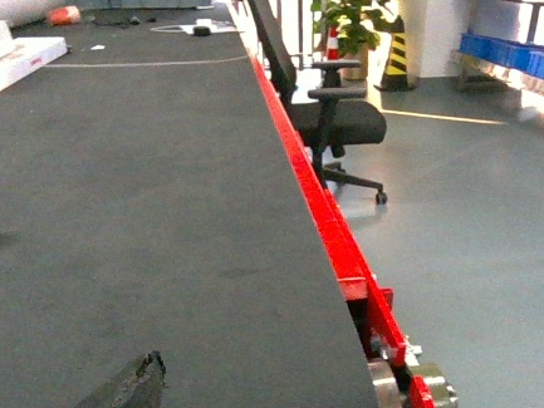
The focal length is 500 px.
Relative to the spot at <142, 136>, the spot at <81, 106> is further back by 19.9 centimetres.
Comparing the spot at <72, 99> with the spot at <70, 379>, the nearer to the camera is the spot at <70, 379>.
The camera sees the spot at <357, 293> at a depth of 51.2 centimetres.
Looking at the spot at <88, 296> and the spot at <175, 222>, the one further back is the spot at <175, 222>.
